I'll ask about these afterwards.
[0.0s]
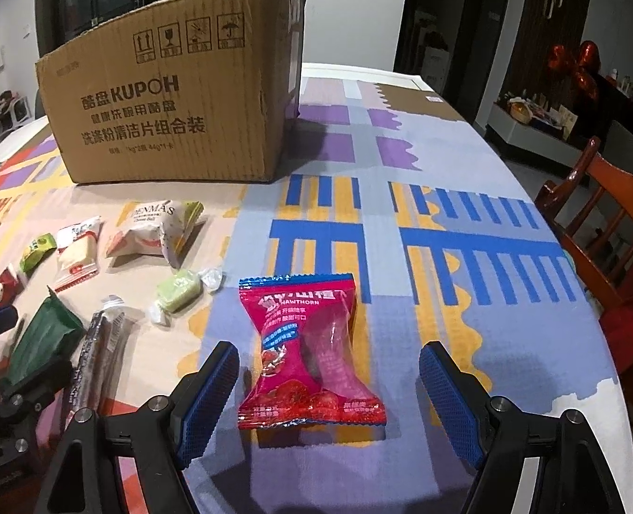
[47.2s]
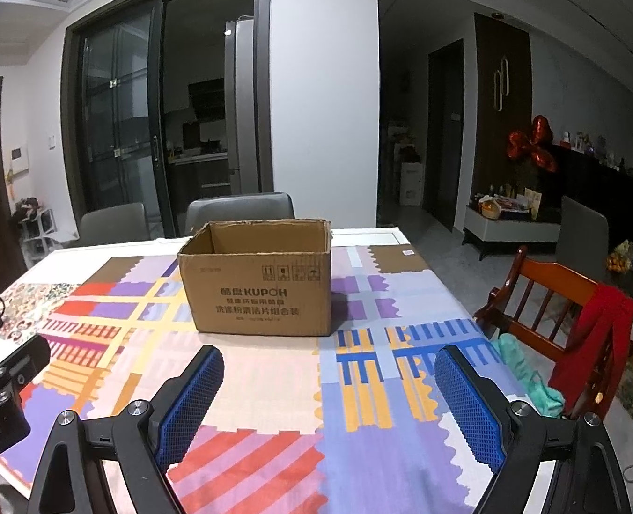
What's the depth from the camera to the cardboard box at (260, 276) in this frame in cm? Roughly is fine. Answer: About 41 cm.
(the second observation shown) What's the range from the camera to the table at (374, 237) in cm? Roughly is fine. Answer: About 84 cm.
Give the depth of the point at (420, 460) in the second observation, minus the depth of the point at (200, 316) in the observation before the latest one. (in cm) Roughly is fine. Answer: 10 cm.
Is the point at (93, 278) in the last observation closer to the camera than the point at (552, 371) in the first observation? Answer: No.
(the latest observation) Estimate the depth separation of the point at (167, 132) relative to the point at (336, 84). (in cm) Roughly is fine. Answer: About 209 cm.
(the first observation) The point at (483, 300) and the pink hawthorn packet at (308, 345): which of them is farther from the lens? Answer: The point at (483, 300).
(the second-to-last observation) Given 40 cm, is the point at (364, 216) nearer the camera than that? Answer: Yes.
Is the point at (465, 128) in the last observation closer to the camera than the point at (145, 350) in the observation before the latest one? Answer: No.
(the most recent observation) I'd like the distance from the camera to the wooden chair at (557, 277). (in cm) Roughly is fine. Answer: About 50 cm.
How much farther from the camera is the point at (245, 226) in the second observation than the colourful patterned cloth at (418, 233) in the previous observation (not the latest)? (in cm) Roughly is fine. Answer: 33 cm.
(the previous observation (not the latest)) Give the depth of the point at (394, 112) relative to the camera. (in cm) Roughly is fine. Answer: About 35 cm.
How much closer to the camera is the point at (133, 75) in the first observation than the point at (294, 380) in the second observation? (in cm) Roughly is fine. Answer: 23 cm.
